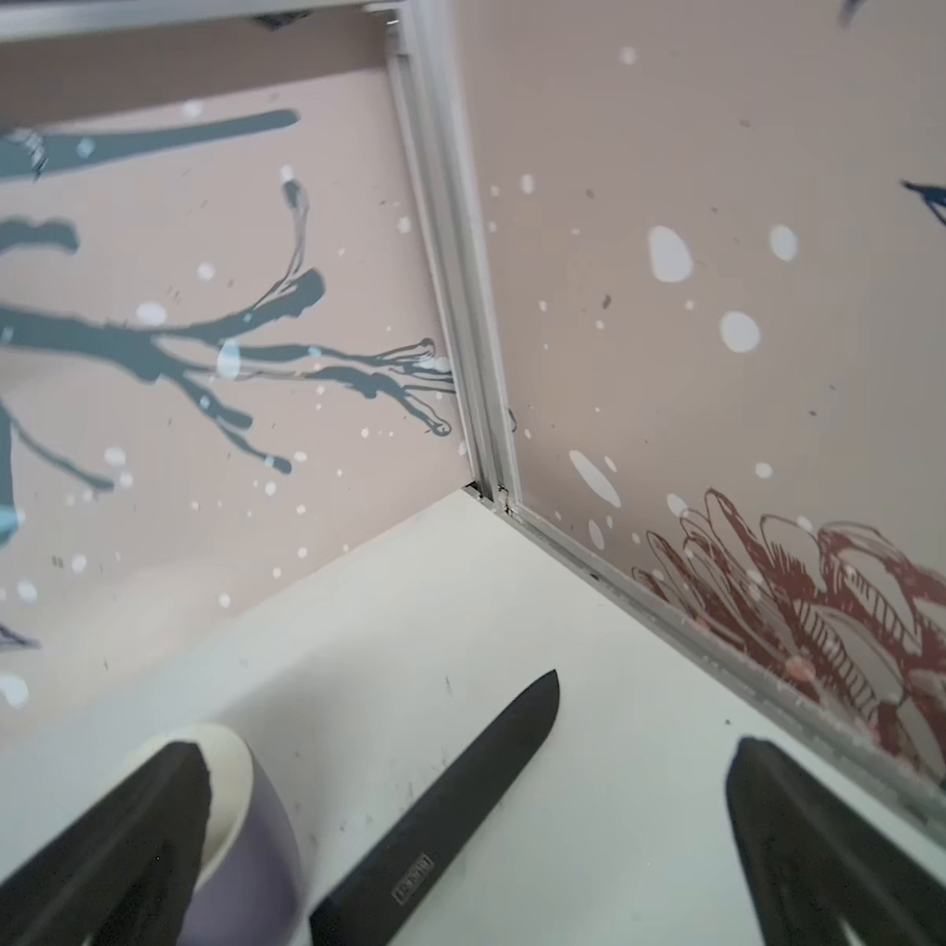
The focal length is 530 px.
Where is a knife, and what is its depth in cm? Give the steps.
Location: (368, 908)
Opposite edges: (421, 796), (467, 840)
Size in pixels = √((467 - 421)² + (840 - 796)²) = 64 px
Actual size ≈ 3.4 cm
Depth = focal length × actual size / size in pixels = 530 × 3.4 / 64 = 28.2 cm
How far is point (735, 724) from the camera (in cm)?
32.4
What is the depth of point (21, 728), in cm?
44.0
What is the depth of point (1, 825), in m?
0.38
